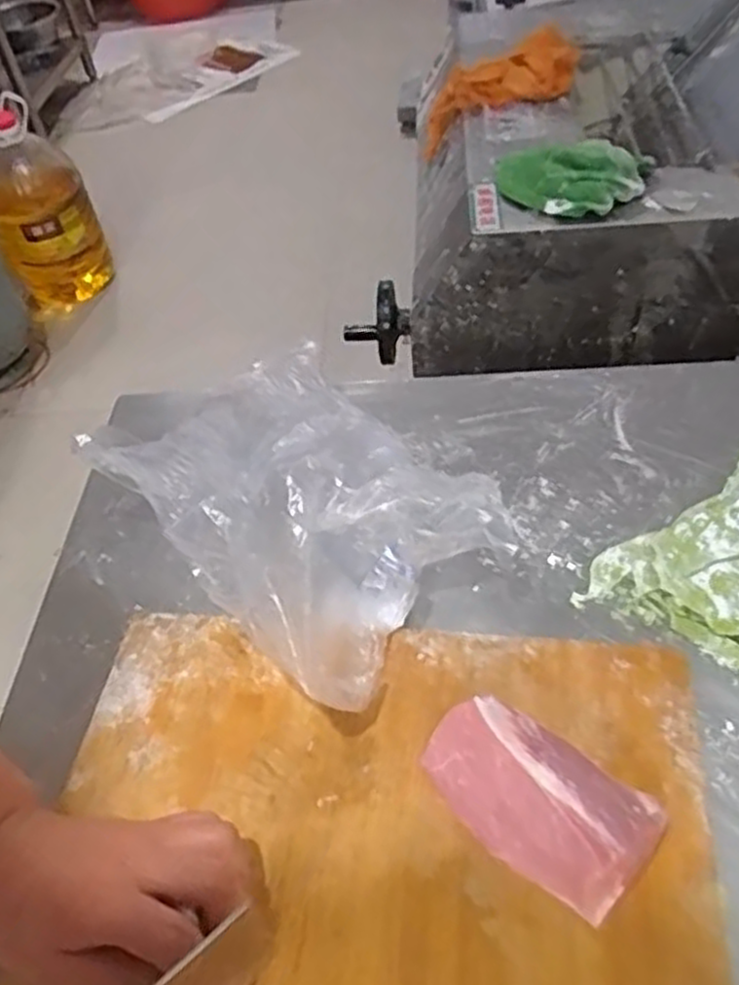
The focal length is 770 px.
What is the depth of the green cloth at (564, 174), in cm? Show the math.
Edges: (494, 180), (653, 167)
Physical size ≈ 15.7 cm
Size in pixels = √((653 − 494)² + (180 − 167)²) = 160 px
Distance = focal length × physical size ÷ size in pixels = 770 × 15.7 ÷ 160 = 75.6 cm
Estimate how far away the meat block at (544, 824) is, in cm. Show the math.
Edges: (436, 726), (639, 872)
Physical size ≈ 13.5 cm
Size in pixels = √((639 − 436)² + (872 − 726)²) = 250 px
Distance = focal length × physical size ÷ size in pixels = 770 × 13.5 ÷ 250 = 41.6 cm
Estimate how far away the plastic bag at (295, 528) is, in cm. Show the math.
Edges: (80, 435), (366, 707)
Physical size ≈ 27.5 cm
Size in pixels = √((366 − 80)² + (707 − 435)²) = 395 px
Distance = focal length × physical size ÷ size in pixels = 770 × 27.5 ÷ 395 = 53.6 cm
